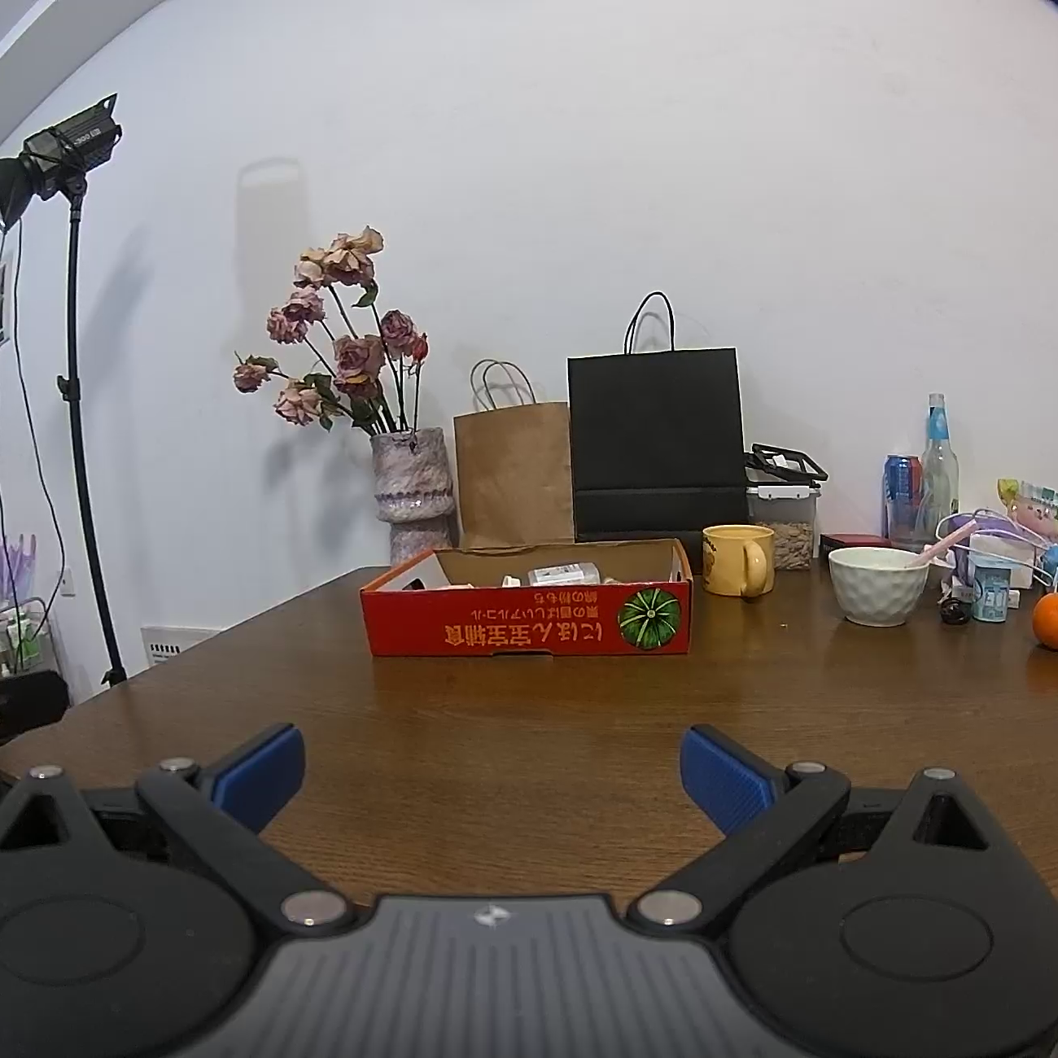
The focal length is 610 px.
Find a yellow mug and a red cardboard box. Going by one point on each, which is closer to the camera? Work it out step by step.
Yellow mug: at (735, 556), depth: about 70.0 cm
Red cardboard box: at (413, 611), depth: about 59.6 cm
Depths: 59.6 < 70.0
Closer: red cardboard box
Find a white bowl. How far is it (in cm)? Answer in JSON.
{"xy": [875, 582], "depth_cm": 52.7}
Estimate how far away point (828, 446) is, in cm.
83.9
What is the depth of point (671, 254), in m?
0.840
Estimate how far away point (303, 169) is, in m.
0.991
